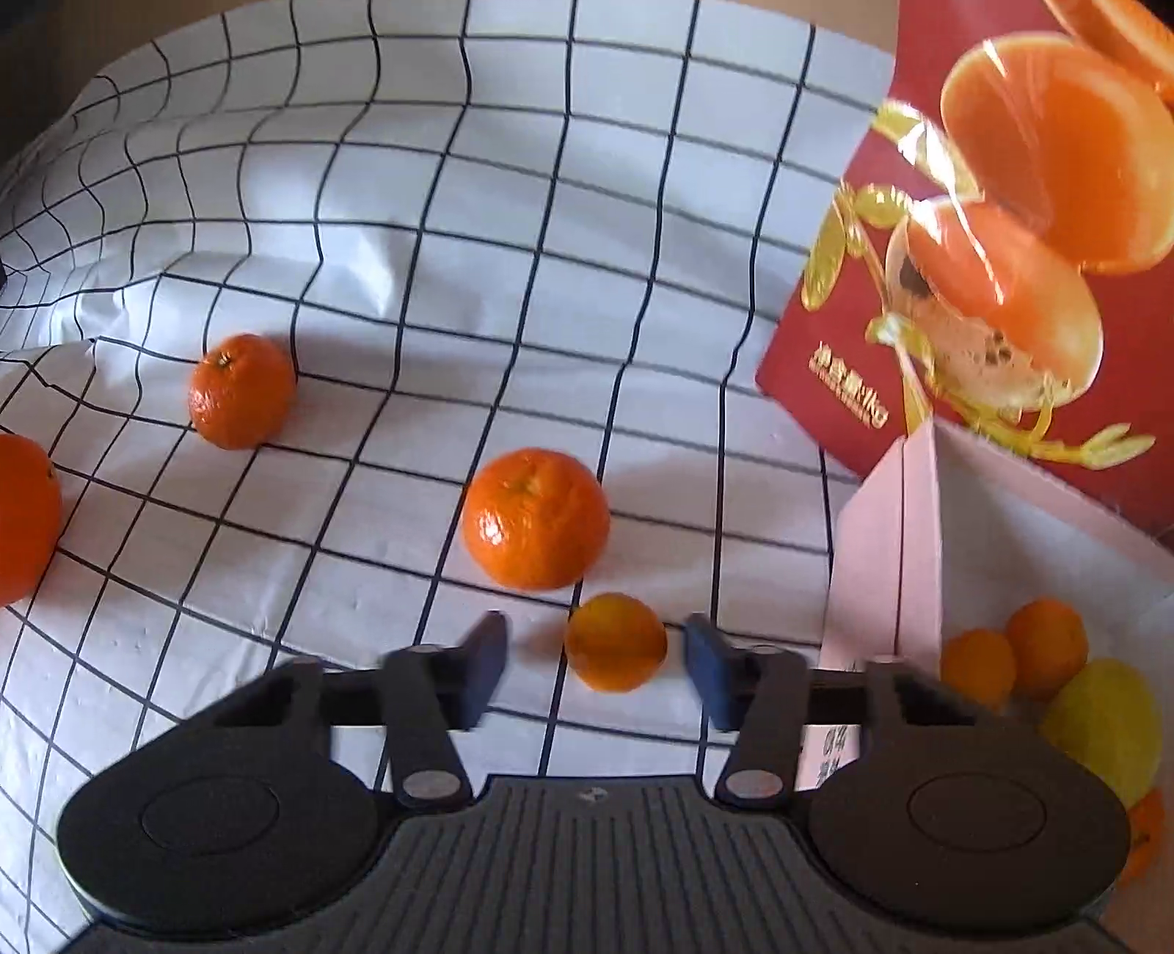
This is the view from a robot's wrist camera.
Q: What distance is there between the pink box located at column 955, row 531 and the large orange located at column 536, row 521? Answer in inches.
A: 6.2
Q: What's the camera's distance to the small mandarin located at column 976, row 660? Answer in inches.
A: 5.9
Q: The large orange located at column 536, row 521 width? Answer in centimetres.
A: 4.6
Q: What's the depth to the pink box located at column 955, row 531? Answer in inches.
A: 7.0
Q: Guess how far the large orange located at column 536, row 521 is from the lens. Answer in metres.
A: 0.158
